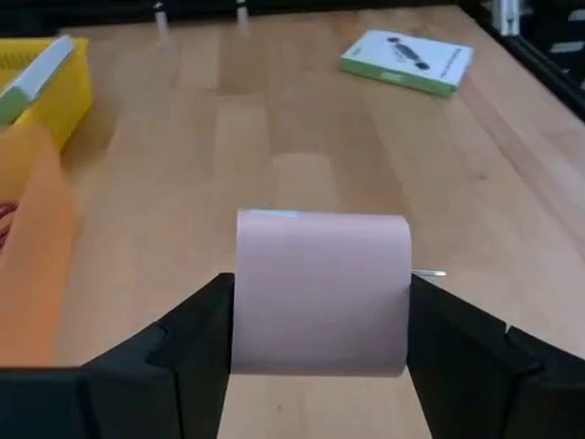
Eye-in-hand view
Question: Ignore everything else; how wide is the pale pink block seen at x=323, y=262? Tell me briefly.
Answer: The true width of the pale pink block seen at x=323, y=262 is 4.0cm.

